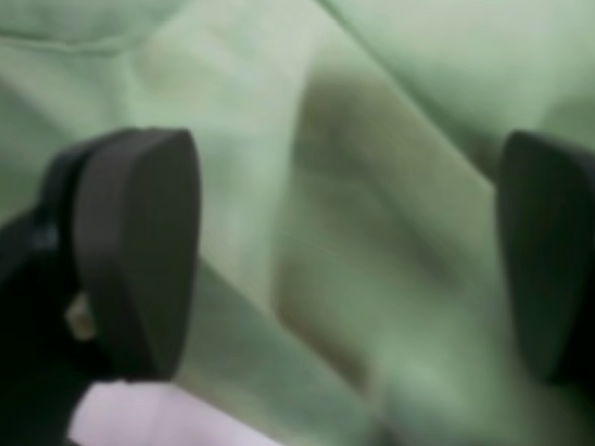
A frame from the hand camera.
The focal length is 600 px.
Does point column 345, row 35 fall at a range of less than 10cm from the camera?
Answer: No.
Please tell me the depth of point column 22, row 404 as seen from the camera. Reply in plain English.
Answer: It's 7.8cm away.
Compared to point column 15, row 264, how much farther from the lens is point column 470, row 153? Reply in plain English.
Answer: It's 8.6cm deeper.
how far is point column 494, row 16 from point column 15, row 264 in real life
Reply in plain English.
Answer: roughly 13.3cm
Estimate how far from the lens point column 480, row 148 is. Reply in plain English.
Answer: I'd say 16.2cm.
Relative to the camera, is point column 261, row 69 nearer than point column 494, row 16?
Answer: No.
